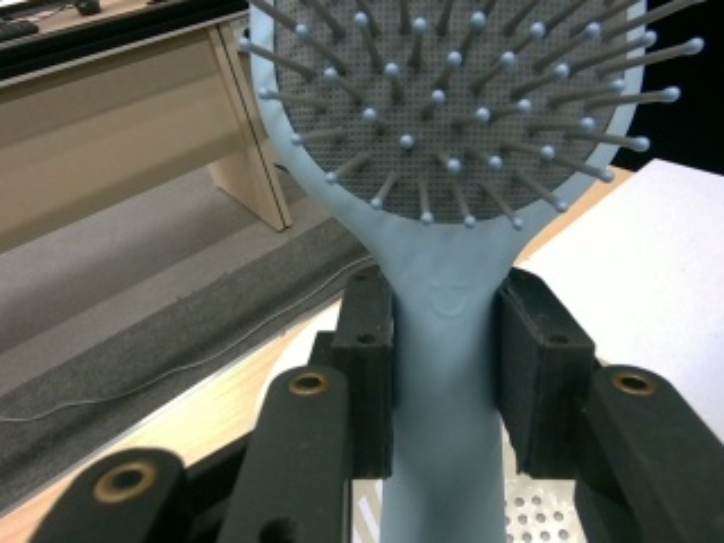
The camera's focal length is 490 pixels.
The range from the camera to the spot at pixel (x=431, y=157) is 85 mm.
The picture puts the spot at pixel (x=200, y=87) at a depth of 1418 mm.
In this image, the depth of the spot at pixel (x=50, y=480) is roughly 1170 mm.
The range from the camera to the blue handle at pixel (x=442, y=374) is 93 mm.
In camera coordinates, the spot at pixel (x=277, y=417) has a depth of 65 mm.
In the real scene, the blue handle at pixel (x=442, y=374) and the spot at pixel (x=277, y=417) are separated by 38 mm, point to point.
